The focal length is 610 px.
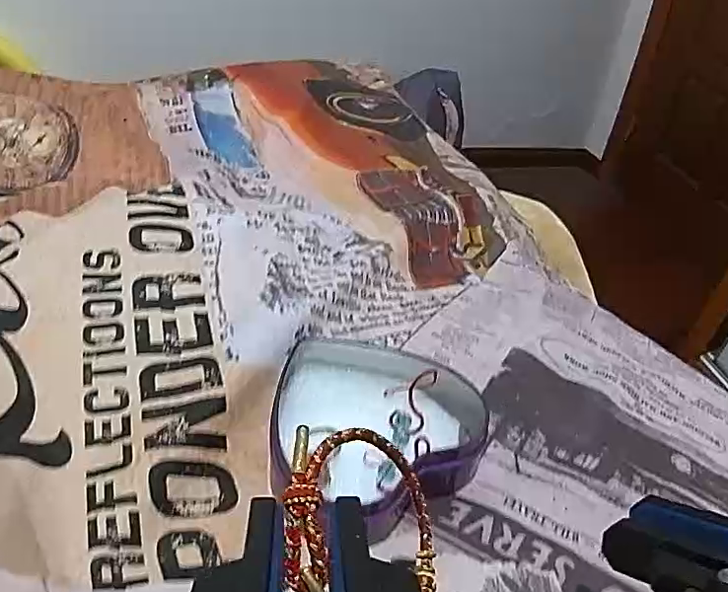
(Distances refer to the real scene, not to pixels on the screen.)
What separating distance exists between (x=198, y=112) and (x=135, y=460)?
56.4 cm

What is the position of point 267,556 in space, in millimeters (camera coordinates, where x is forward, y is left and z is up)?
(95, 16, -44)

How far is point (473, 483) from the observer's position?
0.908 ft

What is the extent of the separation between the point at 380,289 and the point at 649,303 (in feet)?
4.867

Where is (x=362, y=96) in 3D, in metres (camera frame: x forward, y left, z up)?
(0.765, -0.001, 0.262)

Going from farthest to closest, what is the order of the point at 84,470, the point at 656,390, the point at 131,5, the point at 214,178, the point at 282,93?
the point at 131,5
the point at 282,93
the point at 214,178
the point at 656,390
the point at 84,470

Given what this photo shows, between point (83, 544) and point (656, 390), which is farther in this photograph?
point (656, 390)

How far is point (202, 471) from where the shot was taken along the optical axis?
0.257 meters

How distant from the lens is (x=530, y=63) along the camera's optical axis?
73.85 inches

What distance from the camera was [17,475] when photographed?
0.224m

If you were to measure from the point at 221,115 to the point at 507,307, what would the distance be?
1.522 feet

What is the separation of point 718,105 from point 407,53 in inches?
40.65

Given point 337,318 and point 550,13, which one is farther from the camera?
point 550,13

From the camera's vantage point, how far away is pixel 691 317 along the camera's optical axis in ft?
5.302

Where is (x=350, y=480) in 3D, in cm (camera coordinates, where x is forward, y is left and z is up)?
(24.1, 0.5, -7.5)

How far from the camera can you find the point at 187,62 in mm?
1359

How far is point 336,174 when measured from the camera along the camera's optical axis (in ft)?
2.034

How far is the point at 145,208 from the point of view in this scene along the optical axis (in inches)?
14.96

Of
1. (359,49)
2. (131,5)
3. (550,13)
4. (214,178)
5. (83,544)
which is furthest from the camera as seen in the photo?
(550,13)

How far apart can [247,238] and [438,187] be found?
10.27 inches

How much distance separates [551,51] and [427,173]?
5.016ft

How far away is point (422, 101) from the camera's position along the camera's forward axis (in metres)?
1.494

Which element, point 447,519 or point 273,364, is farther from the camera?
point 273,364
